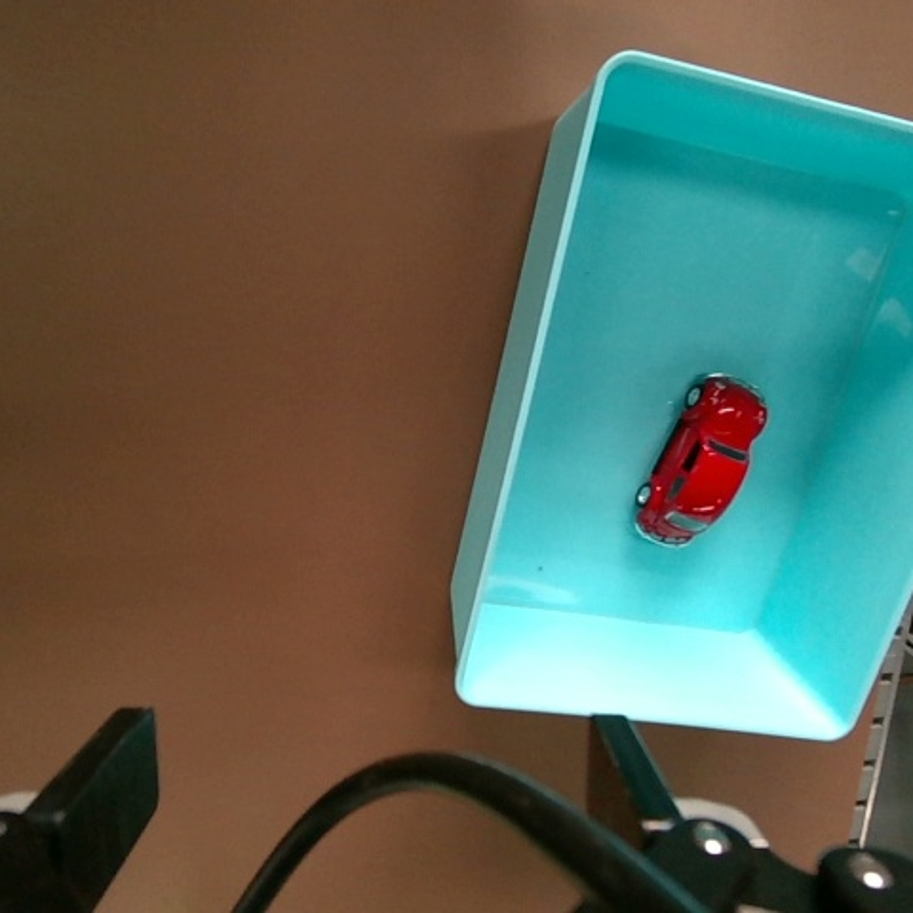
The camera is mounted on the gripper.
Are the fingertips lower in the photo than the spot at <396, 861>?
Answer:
No.
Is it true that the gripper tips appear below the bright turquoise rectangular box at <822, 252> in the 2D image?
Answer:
Yes.
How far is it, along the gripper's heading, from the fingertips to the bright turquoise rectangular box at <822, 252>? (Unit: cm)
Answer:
Something like 29.3 centimetres.
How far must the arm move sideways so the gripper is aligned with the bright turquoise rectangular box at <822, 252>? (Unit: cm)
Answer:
Approximately 25.2 centimetres to the right.
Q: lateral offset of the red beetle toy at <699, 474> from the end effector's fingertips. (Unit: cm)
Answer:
Should be 17.5 centimetres to the right.
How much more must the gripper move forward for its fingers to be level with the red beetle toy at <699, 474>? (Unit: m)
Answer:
Around 0.276 metres to go.
